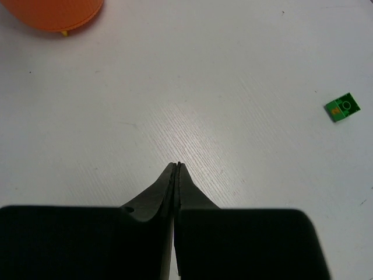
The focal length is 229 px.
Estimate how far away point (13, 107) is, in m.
0.317
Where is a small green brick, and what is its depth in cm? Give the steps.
Position in the image: (342, 108)
Edges: (337, 99), (346, 117)
Span in pixels = √((346 - 337)² + (117 - 99)²) = 20 px
Real span ≈ 3.1 cm
Depth = focal length · real span / span in pixels = 229 · 3.1 / 20 = 35.5 cm
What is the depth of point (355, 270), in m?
0.311
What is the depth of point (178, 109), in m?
0.339
